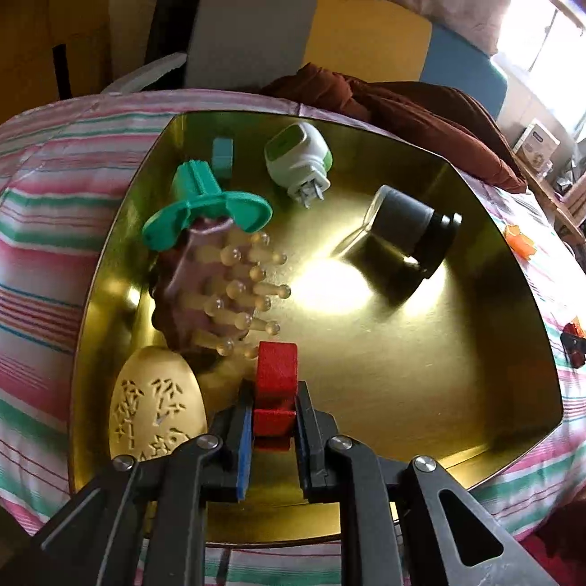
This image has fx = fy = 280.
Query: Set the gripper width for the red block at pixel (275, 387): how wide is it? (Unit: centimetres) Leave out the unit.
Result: 1.7
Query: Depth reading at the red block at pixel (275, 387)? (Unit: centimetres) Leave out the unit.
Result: 10.7
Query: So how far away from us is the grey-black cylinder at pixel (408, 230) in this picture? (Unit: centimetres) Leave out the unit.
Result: 17.6
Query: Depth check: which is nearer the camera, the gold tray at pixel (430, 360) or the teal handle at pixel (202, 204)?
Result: teal handle
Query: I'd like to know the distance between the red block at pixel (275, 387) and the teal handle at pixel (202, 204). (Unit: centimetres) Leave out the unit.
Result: 10.3
